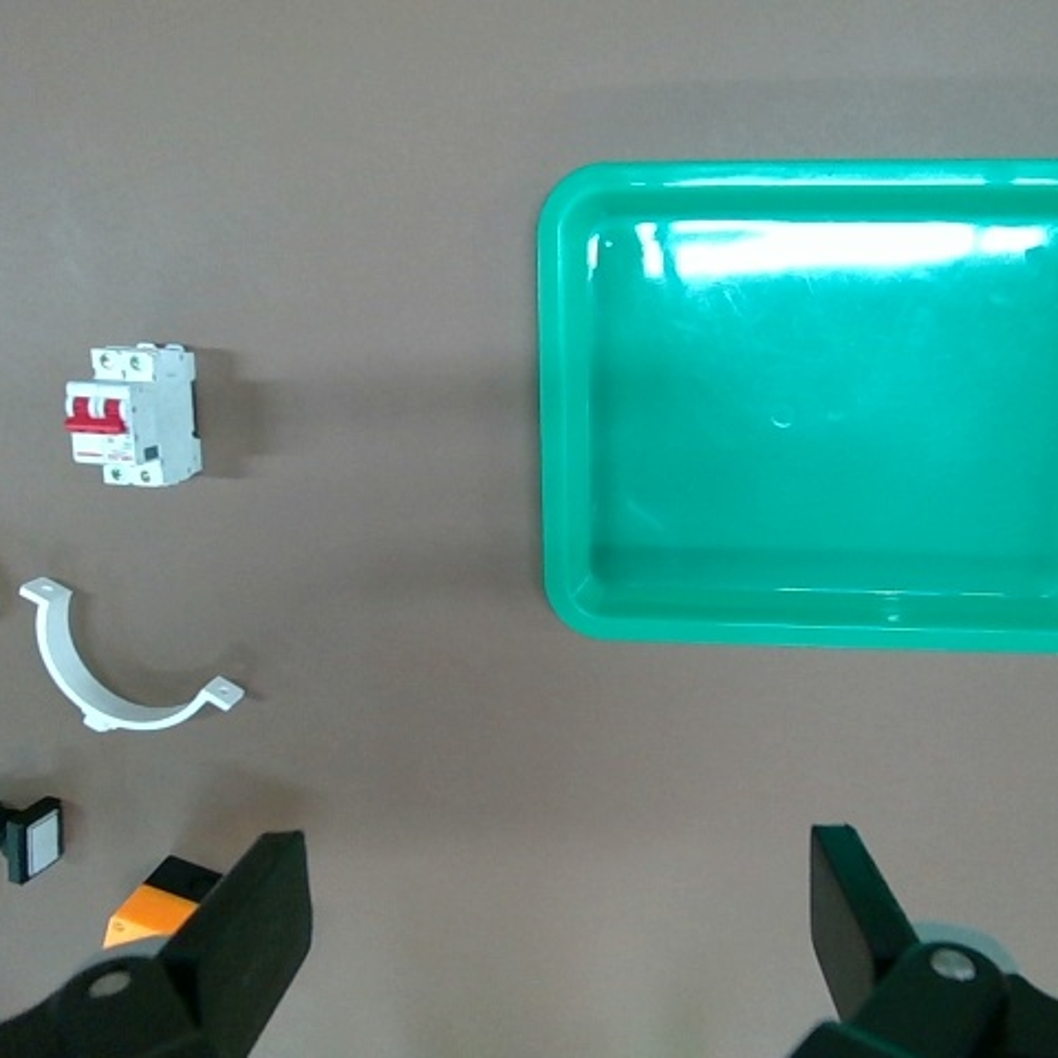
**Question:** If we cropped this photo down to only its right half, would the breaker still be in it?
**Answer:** no

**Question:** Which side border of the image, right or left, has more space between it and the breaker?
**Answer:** right

